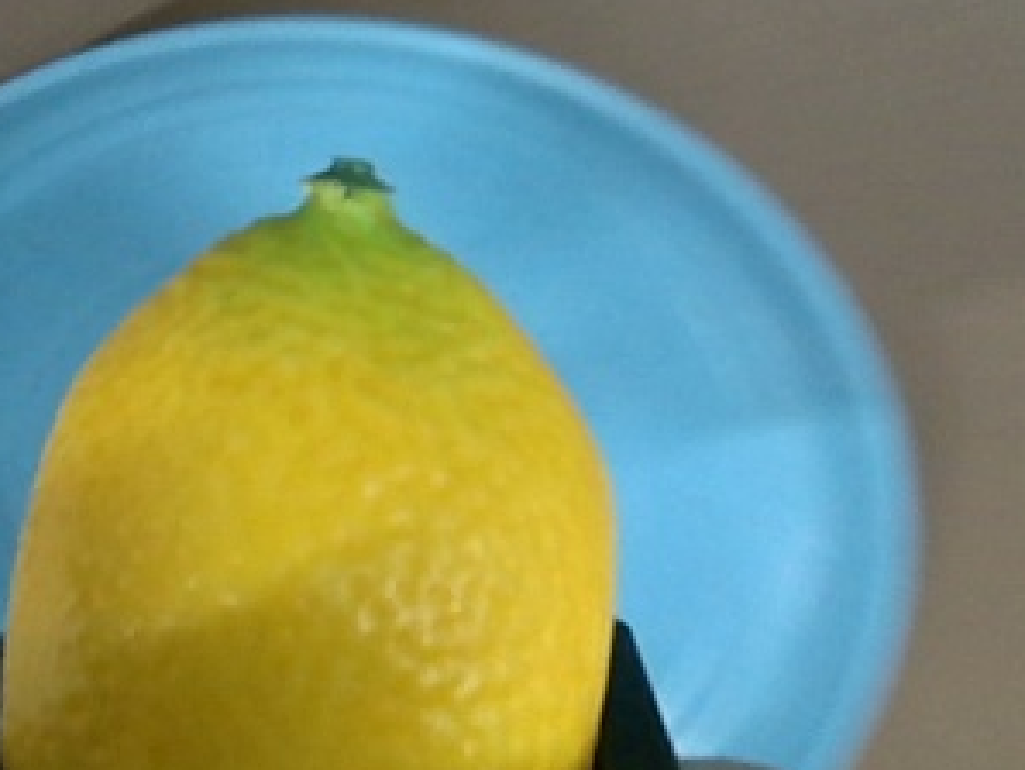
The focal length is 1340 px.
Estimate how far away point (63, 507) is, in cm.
12.3
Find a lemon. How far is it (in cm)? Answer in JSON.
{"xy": [307, 630], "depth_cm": 11.0}
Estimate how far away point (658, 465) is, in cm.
23.1
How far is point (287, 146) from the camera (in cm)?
21.4
